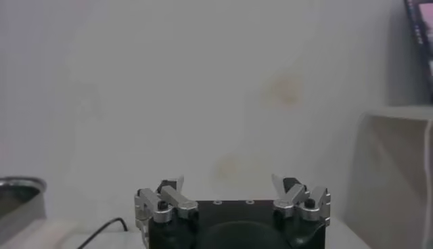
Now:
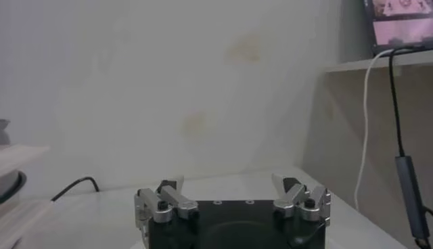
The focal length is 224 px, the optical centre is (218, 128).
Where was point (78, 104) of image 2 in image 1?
[113, 145]
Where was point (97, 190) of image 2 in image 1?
[126, 230]
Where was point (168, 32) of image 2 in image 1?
[202, 75]
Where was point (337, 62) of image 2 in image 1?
[385, 105]
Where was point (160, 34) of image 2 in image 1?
[194, 78]
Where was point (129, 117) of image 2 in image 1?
[161, 158]
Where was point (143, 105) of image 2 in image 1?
[174, 147]
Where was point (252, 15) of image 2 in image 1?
[289, 56]
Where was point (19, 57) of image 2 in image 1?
[65, 101]
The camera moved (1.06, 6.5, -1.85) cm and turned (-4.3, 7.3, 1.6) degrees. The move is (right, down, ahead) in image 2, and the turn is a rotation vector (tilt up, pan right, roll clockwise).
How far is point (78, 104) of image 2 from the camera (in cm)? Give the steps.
Match in image 1: (113, 145)
Lens distortion: small
Without the rotation = (113, 145) rotated by (4.3, -7.3, -1.6) degrees = (77, 132)
Shift in y = 132 - 104 = 28 px
Pixels from centre = 132 - 128 = 4 px
Depth = (focal length × move down - pixels from centre × move ahead) / shift = (224 × 6.5 - 4 × (-1.85)) / 28 = (1456 - (-7.4)) / 28 = 1463.4 / 28 = 52.3 cm
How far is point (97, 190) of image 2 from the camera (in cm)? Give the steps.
Match in image 1: (126, 230)
Lens distortion: small
Without the rotation = (126, 230) rotated by (4.3, -7.3, -1.6) degrees = (97, 219)
Shift in y = 219 - 190 = 29 px
Pixels from centre = 219 - 128 = 91 px
Depth = (focal length × move down - pixels from centre × move ahead) / shift = (224 × 6.5 - 91 × (-1.85)) / 29 = (1456 - (-168.35)) / 29 = 1624.35 / 29 = 56.0 cm
